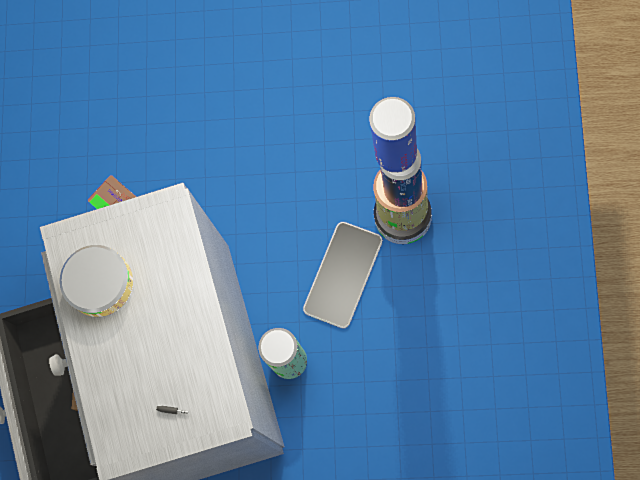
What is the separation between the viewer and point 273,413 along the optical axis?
1.688 meters

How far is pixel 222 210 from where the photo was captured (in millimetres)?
1795

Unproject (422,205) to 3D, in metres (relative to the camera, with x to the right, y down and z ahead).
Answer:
(0.143, -0.048, 1.645)

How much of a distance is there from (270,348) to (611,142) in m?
1.370

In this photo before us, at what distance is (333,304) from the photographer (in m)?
1.734

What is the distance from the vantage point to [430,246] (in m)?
1.750

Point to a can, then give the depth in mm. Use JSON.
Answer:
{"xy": [96, 280], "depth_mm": 1435}

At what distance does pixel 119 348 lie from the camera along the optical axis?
1.447 meters

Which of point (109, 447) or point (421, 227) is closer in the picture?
point (109, 447)

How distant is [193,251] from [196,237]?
18mm

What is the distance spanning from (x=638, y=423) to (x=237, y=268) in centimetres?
116.9

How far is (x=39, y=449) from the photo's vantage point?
5.549ft

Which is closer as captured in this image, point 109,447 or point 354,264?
point 109,447

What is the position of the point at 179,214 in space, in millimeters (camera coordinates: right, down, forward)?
(-176, -32, 1482)

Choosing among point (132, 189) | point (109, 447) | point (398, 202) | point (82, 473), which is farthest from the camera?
point (132, 189)

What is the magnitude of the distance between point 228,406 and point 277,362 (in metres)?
0.188

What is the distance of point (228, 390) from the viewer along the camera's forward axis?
142.2 centimetres

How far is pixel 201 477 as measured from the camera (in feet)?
5.517
